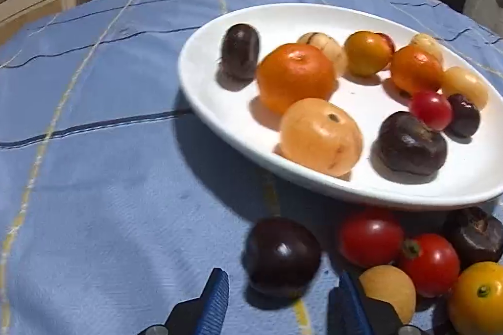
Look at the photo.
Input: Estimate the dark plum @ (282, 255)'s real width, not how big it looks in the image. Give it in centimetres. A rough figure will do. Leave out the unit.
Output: 3
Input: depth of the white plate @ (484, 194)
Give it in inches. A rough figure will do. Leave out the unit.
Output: 5
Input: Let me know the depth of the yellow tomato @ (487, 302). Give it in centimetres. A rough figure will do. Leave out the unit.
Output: 10
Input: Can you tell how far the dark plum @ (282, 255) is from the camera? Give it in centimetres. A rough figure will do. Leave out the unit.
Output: 11
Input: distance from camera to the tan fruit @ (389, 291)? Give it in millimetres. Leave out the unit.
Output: 101
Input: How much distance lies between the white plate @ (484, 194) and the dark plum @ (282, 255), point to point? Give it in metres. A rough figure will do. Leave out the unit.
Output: 0.10
